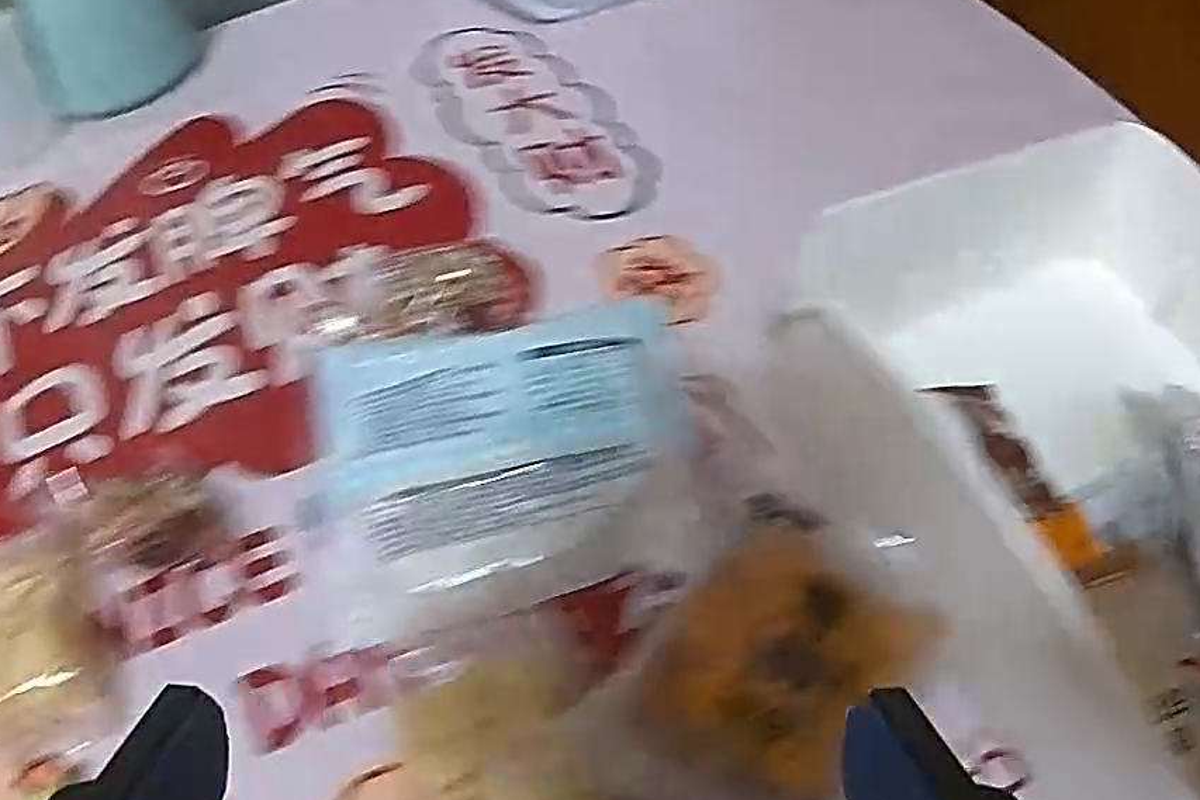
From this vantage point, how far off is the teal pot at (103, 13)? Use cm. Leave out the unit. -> 46.1
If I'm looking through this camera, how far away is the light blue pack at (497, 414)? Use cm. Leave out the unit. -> 32.4
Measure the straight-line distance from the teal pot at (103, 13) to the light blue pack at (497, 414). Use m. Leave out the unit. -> 0.406
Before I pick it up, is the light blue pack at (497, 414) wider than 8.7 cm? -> Yep
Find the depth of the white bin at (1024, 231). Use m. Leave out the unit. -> 0.353
